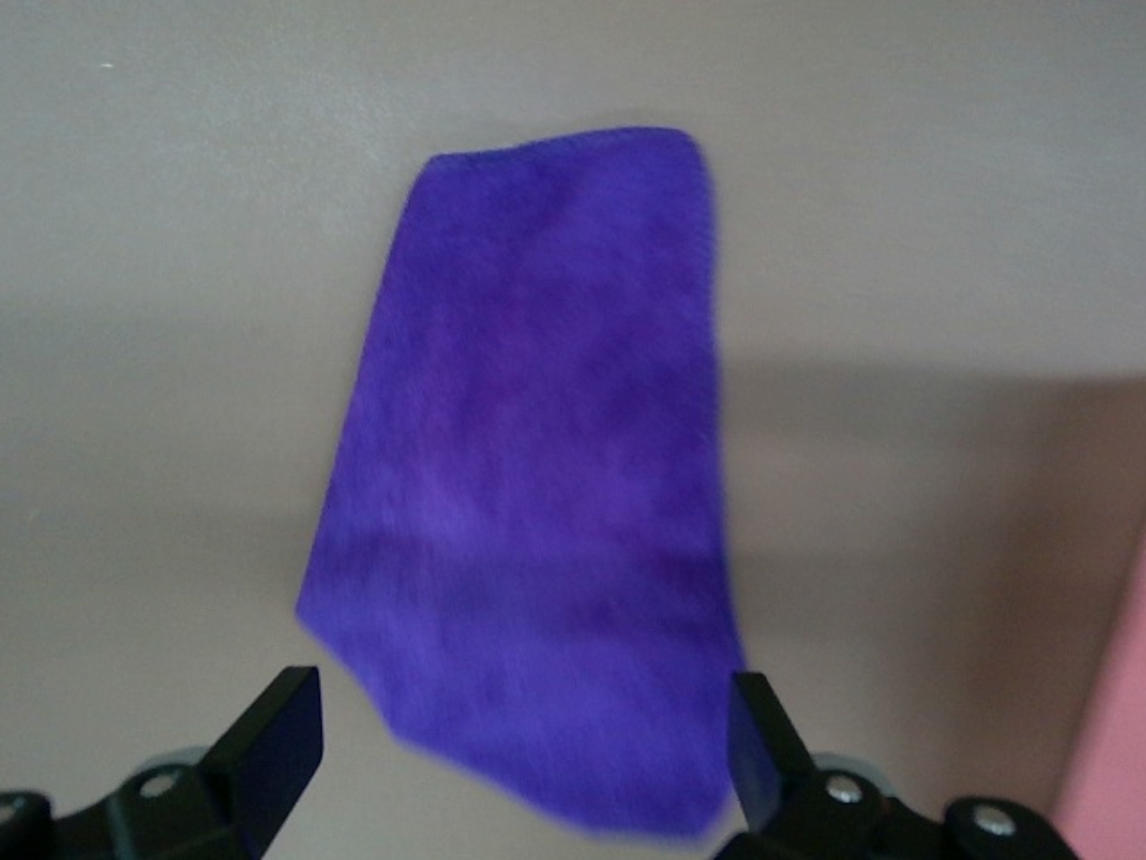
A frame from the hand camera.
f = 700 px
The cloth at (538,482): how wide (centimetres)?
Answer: 15.9 cm
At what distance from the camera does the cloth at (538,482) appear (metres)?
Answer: 0.272 m
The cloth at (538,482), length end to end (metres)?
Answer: 0.275 m
